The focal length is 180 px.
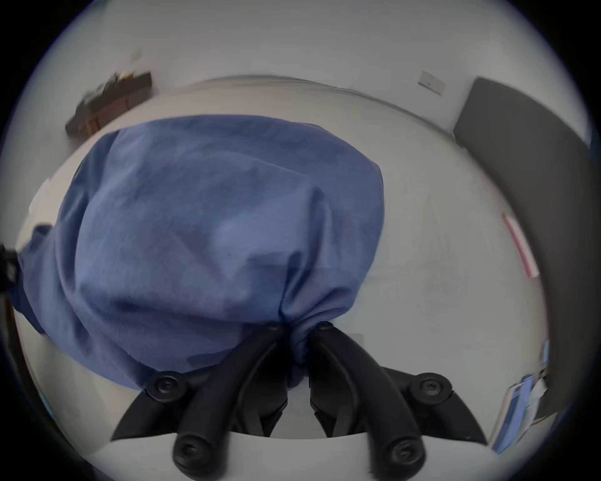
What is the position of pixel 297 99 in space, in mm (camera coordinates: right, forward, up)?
(-10, 433, 434)

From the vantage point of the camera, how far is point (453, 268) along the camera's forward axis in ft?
0.507

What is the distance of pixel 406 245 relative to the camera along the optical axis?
0.531 ft

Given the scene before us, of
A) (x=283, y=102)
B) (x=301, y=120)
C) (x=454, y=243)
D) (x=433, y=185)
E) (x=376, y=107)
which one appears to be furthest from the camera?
(x=376, y=107)

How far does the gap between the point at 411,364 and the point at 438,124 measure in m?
1.321

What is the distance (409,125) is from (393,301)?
2.225 feet

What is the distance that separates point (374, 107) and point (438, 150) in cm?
31.8

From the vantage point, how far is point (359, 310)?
0.123 metres

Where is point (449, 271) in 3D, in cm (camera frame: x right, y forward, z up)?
(16.7, 15.2, -3.4)

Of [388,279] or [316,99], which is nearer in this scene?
[388,279]

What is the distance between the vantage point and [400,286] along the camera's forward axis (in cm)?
13.7

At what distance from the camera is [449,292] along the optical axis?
0.138m

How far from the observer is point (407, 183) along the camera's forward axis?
0.229 meters

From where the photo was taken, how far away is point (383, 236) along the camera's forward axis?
164 mm

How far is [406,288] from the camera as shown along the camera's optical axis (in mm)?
136

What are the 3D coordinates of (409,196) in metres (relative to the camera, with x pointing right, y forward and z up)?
(0.149, 0.210, 0.061)

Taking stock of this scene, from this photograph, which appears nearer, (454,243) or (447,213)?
(454,243)

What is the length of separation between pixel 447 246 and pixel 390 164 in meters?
0.159

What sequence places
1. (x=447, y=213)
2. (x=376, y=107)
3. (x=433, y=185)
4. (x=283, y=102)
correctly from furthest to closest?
(x=376, y=107)
(x=283, y=102)
(x=433, y=185)
(x=447, y=213)

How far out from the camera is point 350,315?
0.120 metres

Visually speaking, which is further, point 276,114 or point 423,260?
point 276,114

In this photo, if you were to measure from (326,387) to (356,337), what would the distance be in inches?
2.21

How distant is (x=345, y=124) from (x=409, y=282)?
35.6 cm
